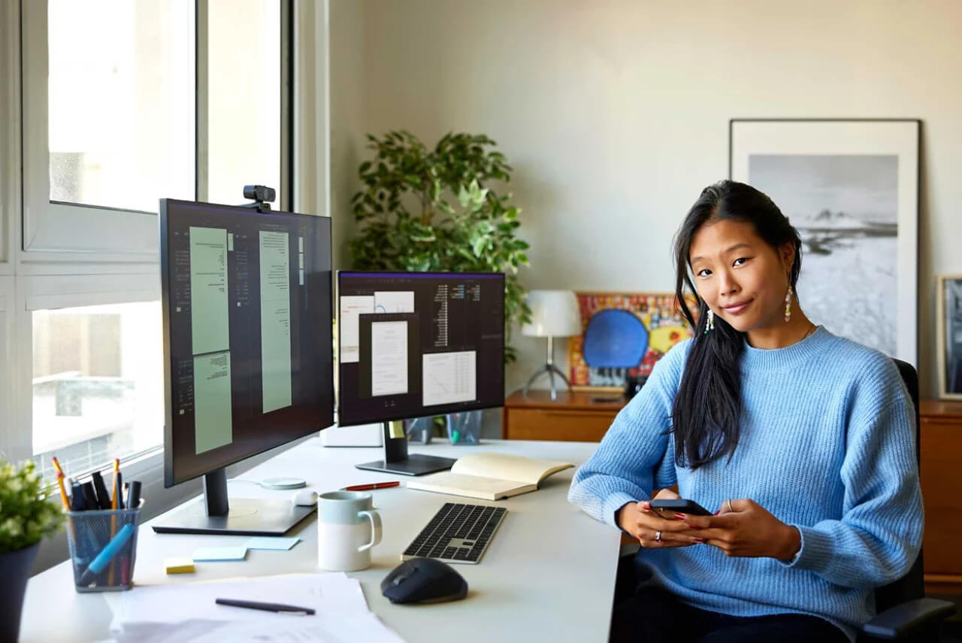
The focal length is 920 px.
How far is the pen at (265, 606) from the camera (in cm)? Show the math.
Opposite edges: (215, 600), (315, 613)
Actual size across the view ≈ 12.7 cm
Size in pixels = √((315 − 215)² + (613 − 600)²) = 101 px
Depth = focal length × actual size / size in pixels = 920 × 12.7 / 101 = 115.7 cm
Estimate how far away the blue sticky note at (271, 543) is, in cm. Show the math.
Opposite edges: (242, 543), (298, 543)
Actual size across the view ≈ 8.7 cm
Size in pixels = 298 − 242 = 56 px
Depth = focal length × actual size / size in pixels = 920 × 8.7 / 56 = 142.9 cm
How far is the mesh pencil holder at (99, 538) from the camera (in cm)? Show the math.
Opposite edges: (103, 510), (103, 591)
Actual size across the view ≈ 10.6 cm
Size in pixels = 591 − 510 = 81 px
Depth = focal length × actual size / size in pixels = 920 × 10.6 / 81 = 120.4 cm
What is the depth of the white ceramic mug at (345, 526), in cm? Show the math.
Opposite edges: (349, 491), (349, 572)
Actual size across the view ≈ 11.7 cm
Size in pixels = 572 − 491 = 81 px
Depth = focal length × actual size / size in pixels = 920 × 11.7 / 81 = 132.9 cm
